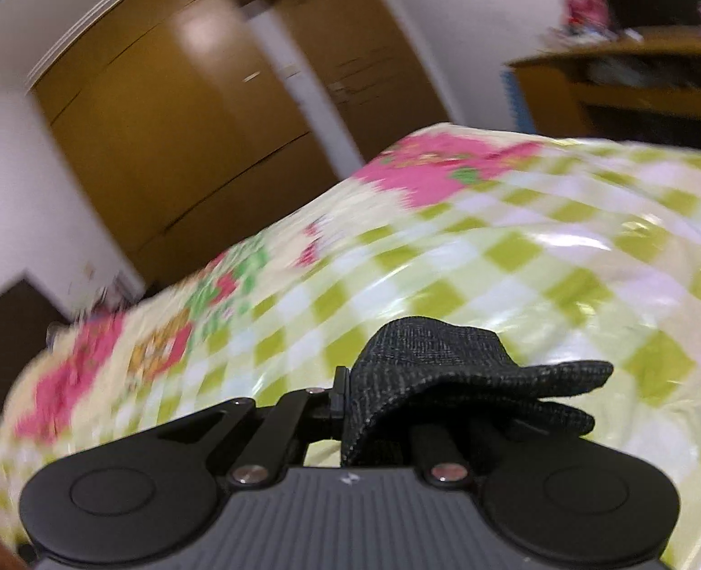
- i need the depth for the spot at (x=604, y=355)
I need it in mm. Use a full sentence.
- The photo places the spot at (x=604, y=355) at a depth of 201 mm.
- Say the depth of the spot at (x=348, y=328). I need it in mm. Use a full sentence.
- By my estimate, the spot at (x=348, y=328) is 391 mm from the camera.
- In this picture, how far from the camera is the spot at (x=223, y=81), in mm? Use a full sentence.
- The distance from the camera to the spot at (x=223, y=81) comes out to 1761 mm.
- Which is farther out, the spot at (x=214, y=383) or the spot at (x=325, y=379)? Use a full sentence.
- As for the spot at (x=214, y=383) and the spot at (x=325, y=379), the farther away is the spot at (x=214, y=383).
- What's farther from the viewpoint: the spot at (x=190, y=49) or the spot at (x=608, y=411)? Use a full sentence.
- Seen from the camera, of the spot at (x=190, y=49) and the spot at (x=608, y=411) the further one is the spot at (x=190, y=49).
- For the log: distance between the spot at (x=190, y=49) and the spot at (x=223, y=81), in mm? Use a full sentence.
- The spot at (x=223, y=81) lies at a distance from the spot at (x=190, y=49) of about 351 mm.
